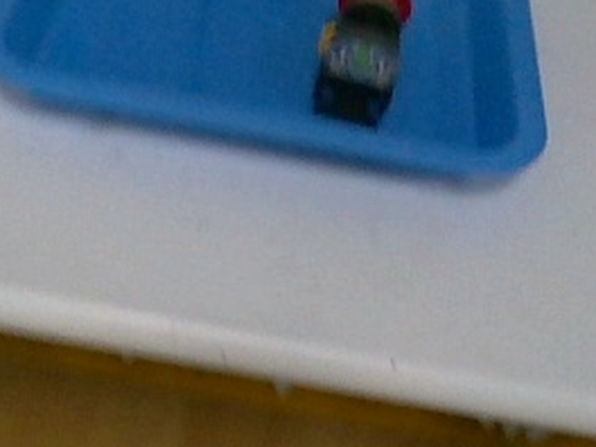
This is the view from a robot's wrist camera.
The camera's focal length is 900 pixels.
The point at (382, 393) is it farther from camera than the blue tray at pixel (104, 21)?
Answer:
No.
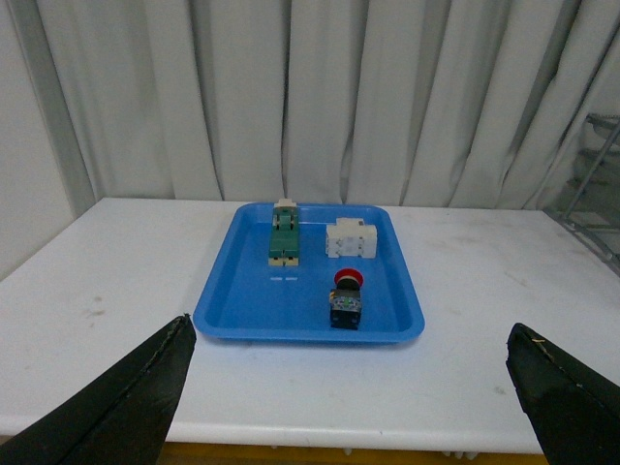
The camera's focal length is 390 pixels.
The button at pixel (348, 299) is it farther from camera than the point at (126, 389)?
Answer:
Yes.
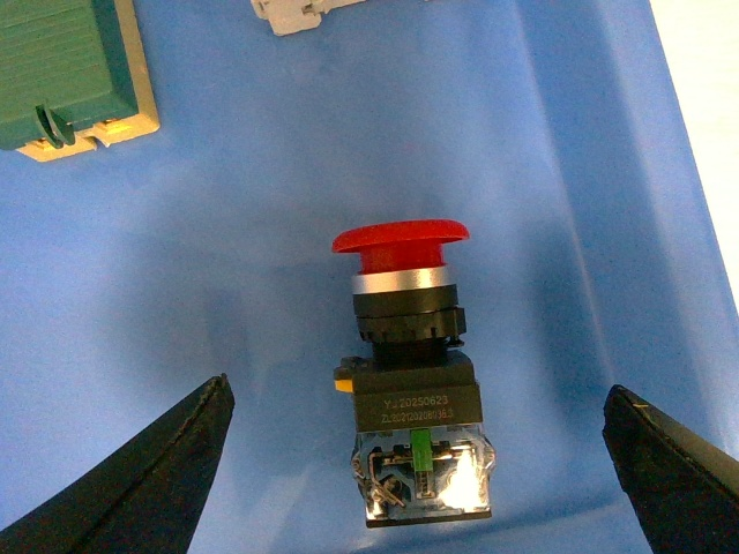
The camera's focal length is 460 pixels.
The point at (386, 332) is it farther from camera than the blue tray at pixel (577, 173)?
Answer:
No.
